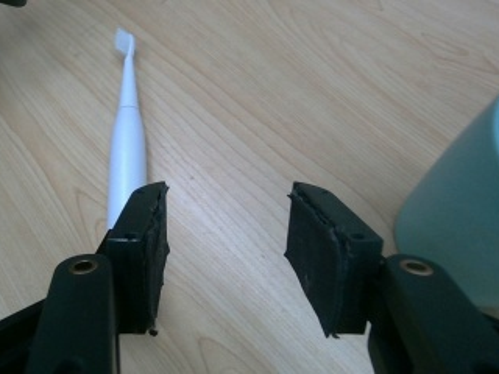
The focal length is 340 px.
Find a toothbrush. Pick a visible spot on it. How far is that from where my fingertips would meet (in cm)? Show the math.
Where the fingertips would meet: pixel (227, 212), depth: about 11.2 cm
Toothbrush: pixel (128, 141), depth: about 22.5 cm
Ahead = object depth - fingertip depth = 22.5 - 11.2 = 11.3 cm
Right of the fingertips: about -5.6 cm
Down from the fingertips: about -3.9 cm
Distance = sqrt(ahead^2 + right^2 + down^2) = sqrt(11.3^2 + (-5.6)^2 + (-3.9)^2) = 13.2 cm
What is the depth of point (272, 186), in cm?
22.2
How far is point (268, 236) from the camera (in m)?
0.208
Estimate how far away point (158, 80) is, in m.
0.269
